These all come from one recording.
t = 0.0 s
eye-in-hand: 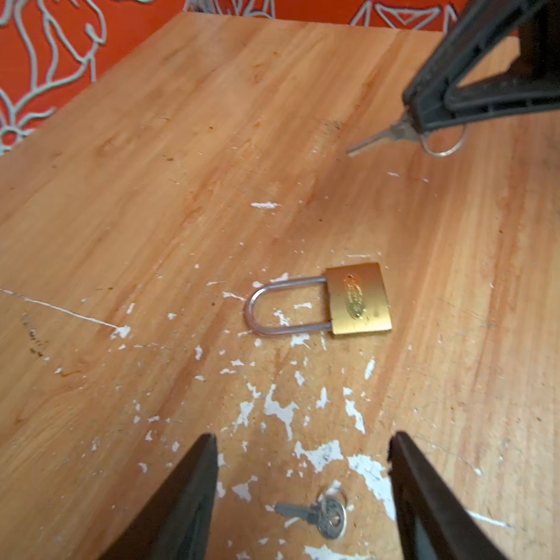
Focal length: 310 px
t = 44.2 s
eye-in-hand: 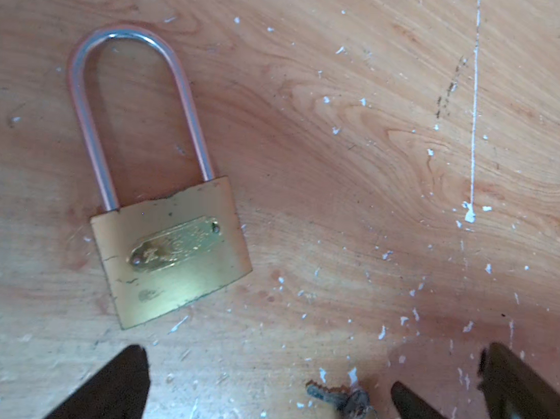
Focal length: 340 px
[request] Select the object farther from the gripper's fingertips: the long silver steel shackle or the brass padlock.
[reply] the long silver steel shackle
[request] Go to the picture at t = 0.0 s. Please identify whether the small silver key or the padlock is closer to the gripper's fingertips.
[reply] the small silver key
